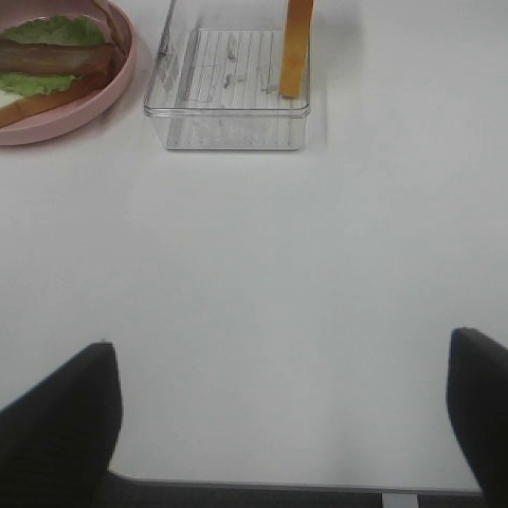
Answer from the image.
offset from gripper axis to the sandwich at x=47, y=62: 7.5 inches left and 1.9 inches up.
left or right from the gripper to the cheese at x=298, y=23: Right.
approach-axis distance from the jaw tips to the sandwich at x=47, y=62: 15.2 inches.
